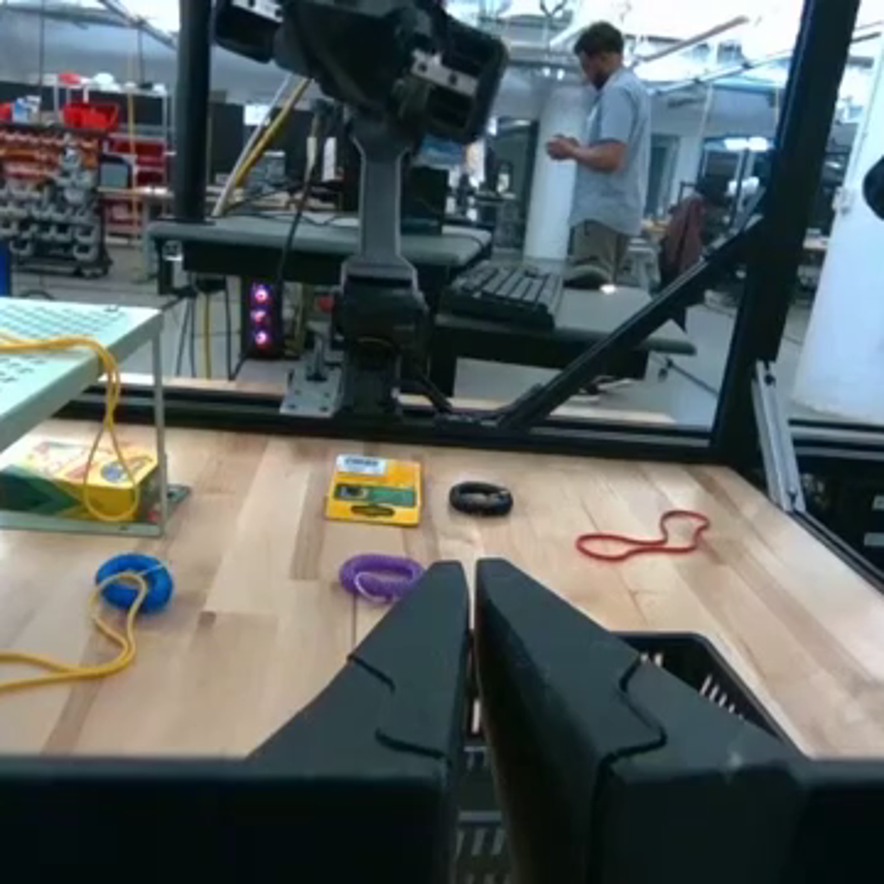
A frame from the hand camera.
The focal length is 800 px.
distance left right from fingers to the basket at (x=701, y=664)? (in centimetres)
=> Right: 12.6cm
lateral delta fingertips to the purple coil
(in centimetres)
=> Left: 2.5cm
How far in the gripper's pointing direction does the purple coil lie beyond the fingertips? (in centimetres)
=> 35.3cm
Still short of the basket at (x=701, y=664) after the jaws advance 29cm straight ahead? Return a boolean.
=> False
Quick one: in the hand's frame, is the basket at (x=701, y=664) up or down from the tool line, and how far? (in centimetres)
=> Down: 15.9cm
